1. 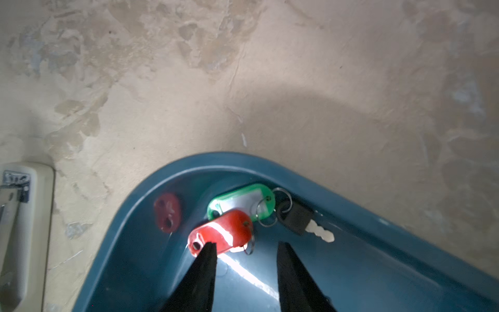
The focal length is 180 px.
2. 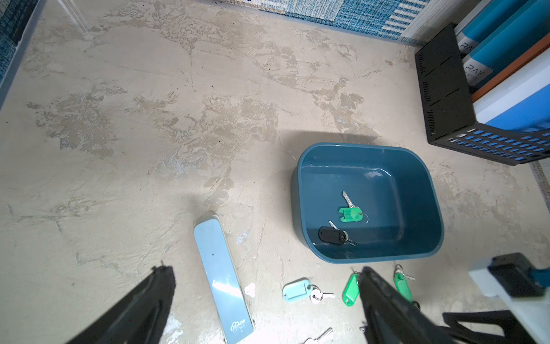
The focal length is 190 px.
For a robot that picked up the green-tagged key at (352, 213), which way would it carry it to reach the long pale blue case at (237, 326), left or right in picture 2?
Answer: Left.
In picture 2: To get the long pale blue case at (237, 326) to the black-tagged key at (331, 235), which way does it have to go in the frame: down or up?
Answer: Up.
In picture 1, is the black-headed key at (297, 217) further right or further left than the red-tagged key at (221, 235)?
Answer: Right.
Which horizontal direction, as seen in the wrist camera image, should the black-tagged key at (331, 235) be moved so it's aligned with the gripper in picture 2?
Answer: Left.
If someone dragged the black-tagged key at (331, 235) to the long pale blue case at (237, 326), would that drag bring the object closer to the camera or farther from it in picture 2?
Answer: Closer.
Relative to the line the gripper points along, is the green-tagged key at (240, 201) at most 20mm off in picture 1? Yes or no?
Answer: Yes.
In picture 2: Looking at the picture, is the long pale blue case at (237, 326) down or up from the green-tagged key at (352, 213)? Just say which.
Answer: Down.
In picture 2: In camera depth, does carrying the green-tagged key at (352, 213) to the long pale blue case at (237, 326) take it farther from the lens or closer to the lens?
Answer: Closer.
